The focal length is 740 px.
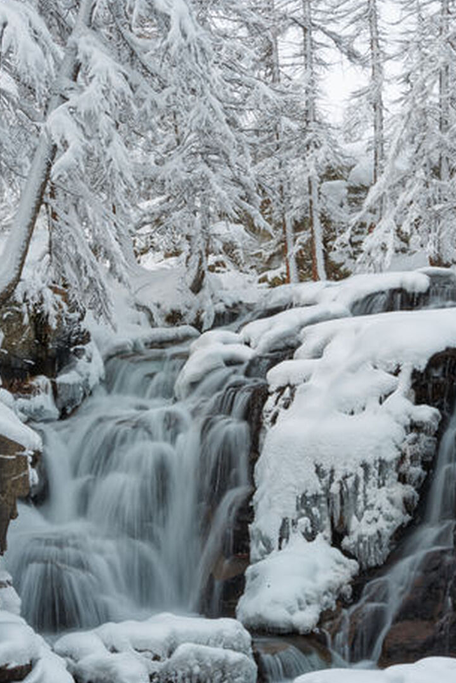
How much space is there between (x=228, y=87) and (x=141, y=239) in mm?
4344

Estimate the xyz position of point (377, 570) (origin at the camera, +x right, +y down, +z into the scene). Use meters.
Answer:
(1.61, 2.48, 8.06)

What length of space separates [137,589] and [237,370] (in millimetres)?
3816

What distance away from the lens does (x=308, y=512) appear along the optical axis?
28.0ft

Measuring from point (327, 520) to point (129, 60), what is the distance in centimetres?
947

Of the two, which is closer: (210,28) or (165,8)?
(165,8)

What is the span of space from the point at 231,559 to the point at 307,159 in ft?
43.3

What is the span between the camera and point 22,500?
10266 mm

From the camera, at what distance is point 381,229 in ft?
60.9

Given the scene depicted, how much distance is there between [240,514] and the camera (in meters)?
9.33

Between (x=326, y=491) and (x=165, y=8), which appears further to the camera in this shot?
(x=165, y=8)

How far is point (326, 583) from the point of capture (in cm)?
785

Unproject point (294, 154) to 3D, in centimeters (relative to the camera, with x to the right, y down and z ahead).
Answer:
(183, -519, 2040)

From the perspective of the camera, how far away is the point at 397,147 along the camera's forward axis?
1886 centimetres

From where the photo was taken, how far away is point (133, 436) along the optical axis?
36.4ft

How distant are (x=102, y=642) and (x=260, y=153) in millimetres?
16584

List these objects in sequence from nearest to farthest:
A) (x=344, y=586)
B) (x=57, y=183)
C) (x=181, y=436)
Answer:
1. (x=344, y=586)
2. (x=181, y=436)
3. (x=57, y=183)

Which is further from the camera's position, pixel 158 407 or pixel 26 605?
pixel 158 407

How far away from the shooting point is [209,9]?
59.8 ft

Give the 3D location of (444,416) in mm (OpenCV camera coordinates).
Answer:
(2585, 894, 8888)

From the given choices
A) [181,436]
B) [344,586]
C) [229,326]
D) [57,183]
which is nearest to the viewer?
[344,586]

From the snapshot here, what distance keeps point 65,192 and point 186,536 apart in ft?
22.2

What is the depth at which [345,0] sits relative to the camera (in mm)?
25450
